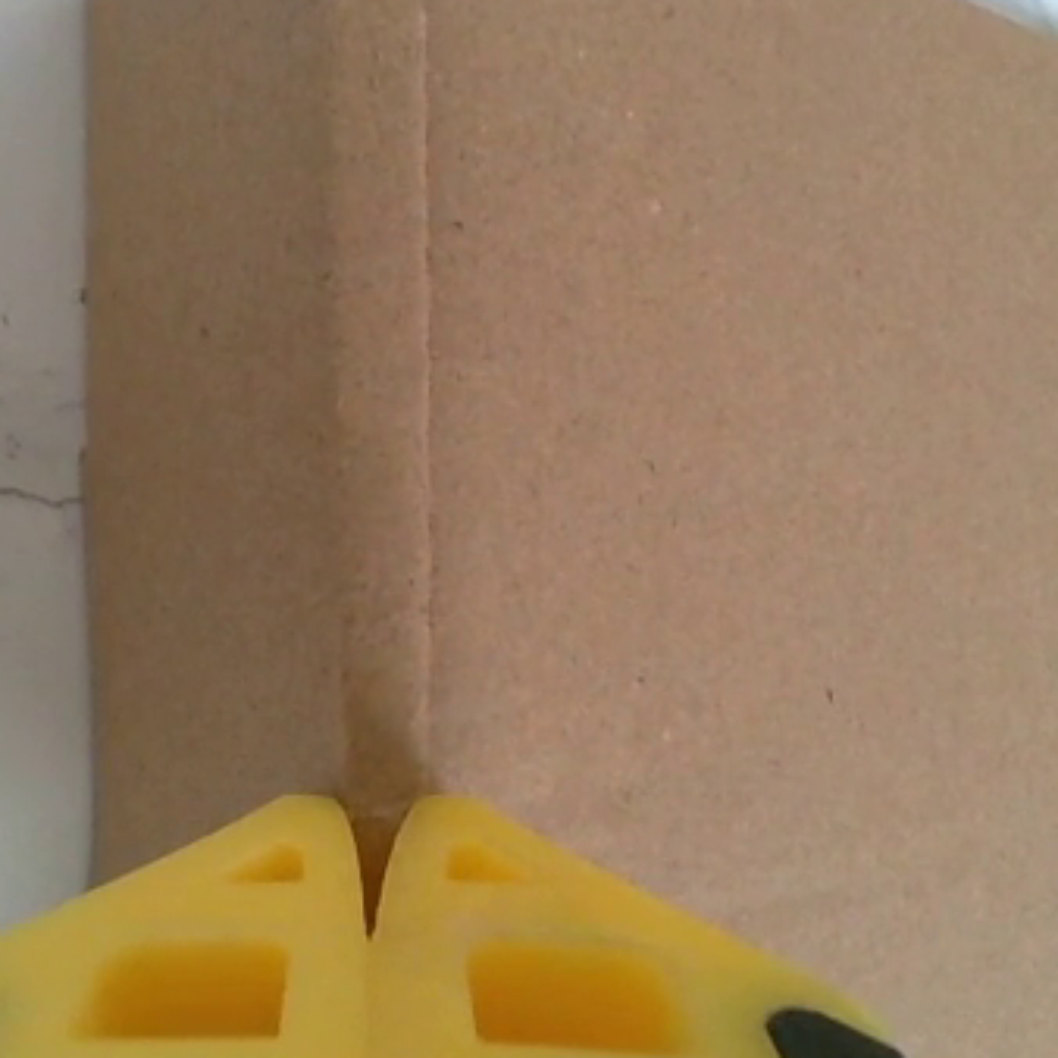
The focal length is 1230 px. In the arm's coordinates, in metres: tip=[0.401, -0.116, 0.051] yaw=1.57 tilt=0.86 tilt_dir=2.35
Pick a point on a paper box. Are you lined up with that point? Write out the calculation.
Paper box: pixel (771, 530)
Going straight down, the gripper lands at: (182, 809)
Offset right in the image ≈ 0.061 m
Offset up in the image ≈ 0.028 m
Image right, in the arm's axes = (cos(yaw), sin(yaw)) = (cos(1.57), sin(1.57)) = (0.001, 1.000)
Image up, in the arm's axes = (-sin(yaw), cos(yaw)) = (-1.000, 0.001)
Move = offset right * image right + offset up * image up = 0.061 * (0.001, 1.000) + 0.028 * (-1.000, 0.001) = (-0.028, 0.061) m
New position = tip + move = (0.401, -0.116) + (-0.028, 0.061) = (0.373, -0.055) m
Distance to move = sqrt((-0.028)^2 + 0.061^2) = 0.067 m
Lined up (within 0.02 m)? 0.067 >= 0.02, so no
